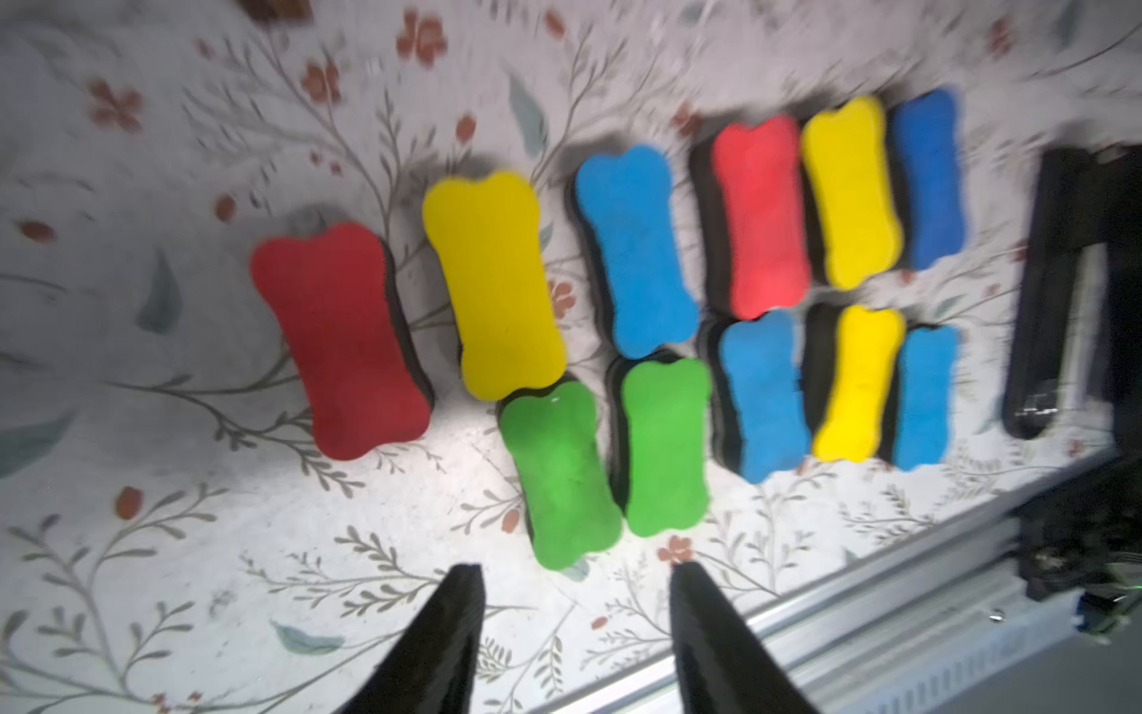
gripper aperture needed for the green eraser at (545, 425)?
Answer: 3.2cm
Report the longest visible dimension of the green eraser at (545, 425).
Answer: 6.4cm
